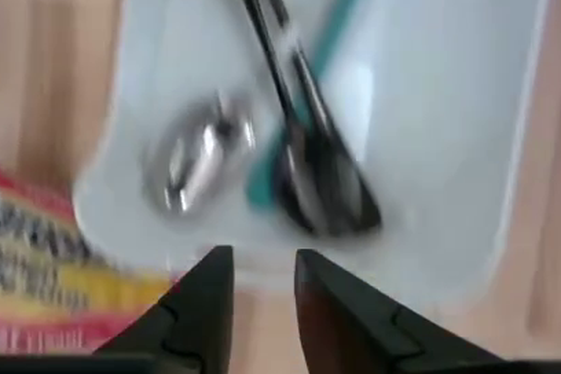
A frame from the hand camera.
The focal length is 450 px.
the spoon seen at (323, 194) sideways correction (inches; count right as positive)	1.5
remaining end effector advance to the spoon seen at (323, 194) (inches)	4.2
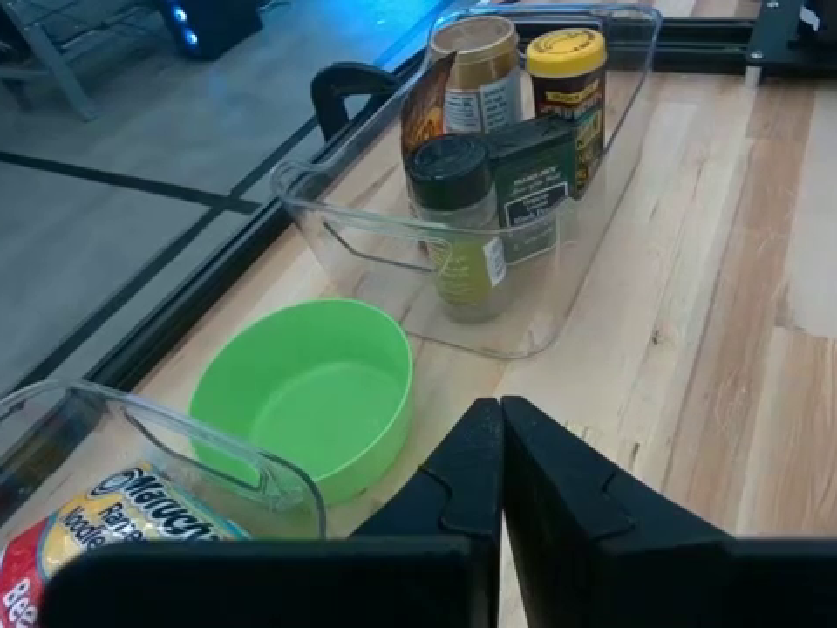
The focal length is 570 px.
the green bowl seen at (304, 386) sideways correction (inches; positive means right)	-4.0
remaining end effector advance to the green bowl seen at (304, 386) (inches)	8.4
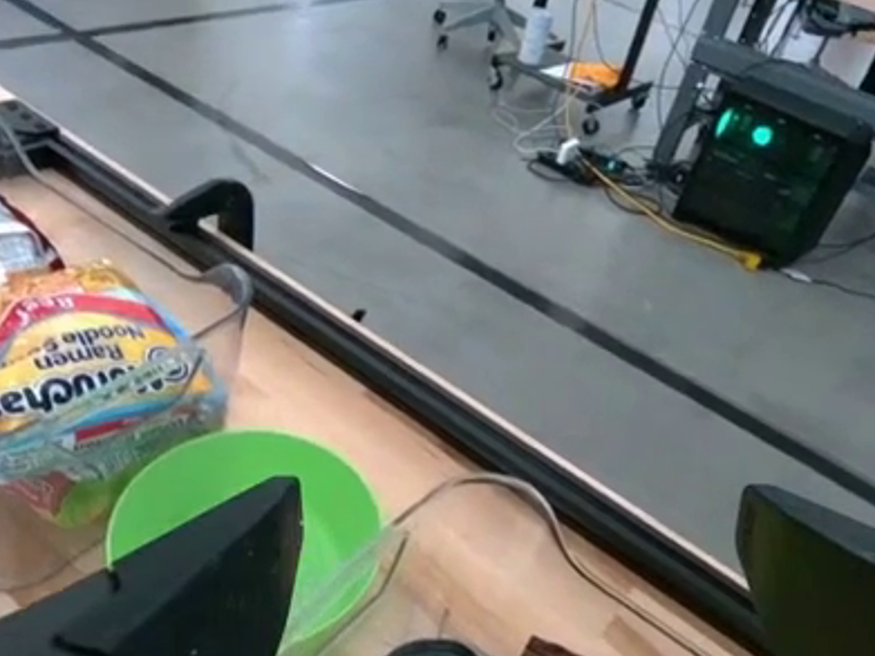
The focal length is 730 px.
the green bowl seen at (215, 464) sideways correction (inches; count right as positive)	-5.2
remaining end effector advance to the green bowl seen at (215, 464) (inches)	9.1
